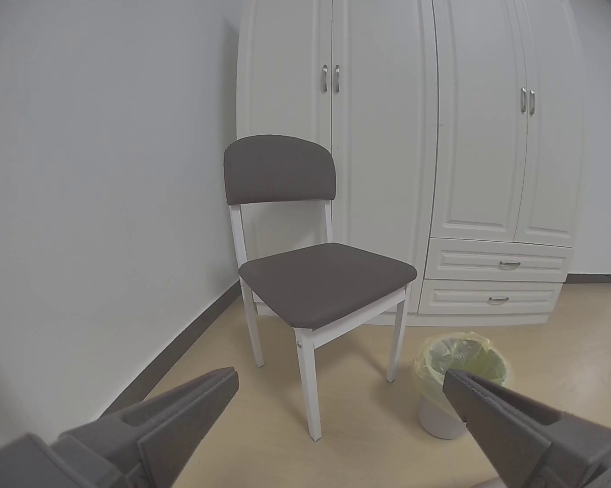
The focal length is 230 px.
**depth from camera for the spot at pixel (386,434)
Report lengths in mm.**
about 481 millimeters

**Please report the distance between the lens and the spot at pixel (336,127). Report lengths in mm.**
about 795 millimeters

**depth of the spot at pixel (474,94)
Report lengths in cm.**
about 62.1 centimeters

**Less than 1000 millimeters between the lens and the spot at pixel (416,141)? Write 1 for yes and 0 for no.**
1

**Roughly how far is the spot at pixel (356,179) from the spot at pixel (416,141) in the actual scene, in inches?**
about 10.6 inches

